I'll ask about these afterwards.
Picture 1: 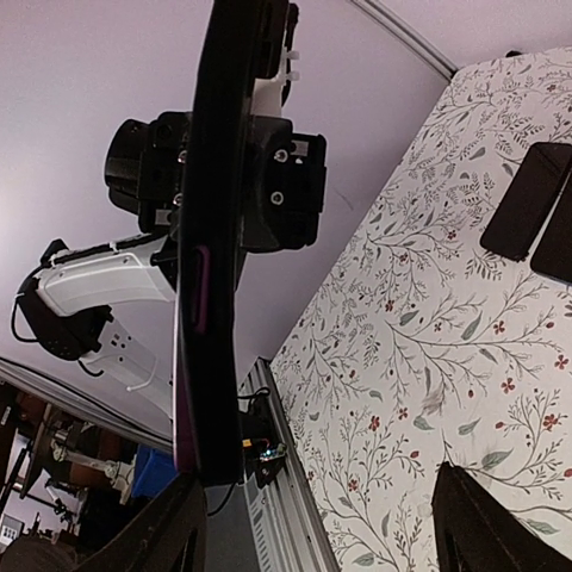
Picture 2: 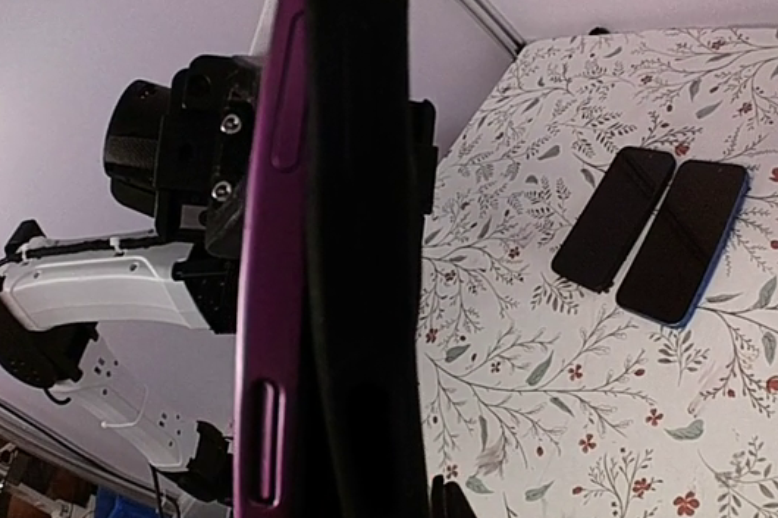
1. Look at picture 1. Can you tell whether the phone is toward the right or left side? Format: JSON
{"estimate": "right"}
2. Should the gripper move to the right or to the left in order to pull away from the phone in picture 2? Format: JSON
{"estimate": "left"}
